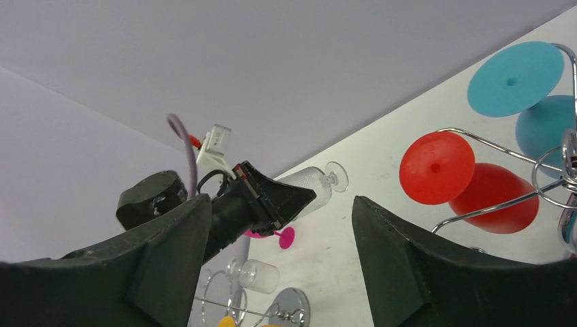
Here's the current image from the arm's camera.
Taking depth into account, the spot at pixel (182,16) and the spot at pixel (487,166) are 0.667 m apart.
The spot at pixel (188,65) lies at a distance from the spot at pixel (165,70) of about 0.073 m.
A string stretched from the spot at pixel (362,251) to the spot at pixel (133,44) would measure 0.809 m.
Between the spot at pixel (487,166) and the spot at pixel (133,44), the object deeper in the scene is the spot at pixel (133,44).
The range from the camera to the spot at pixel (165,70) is 0.798 m.
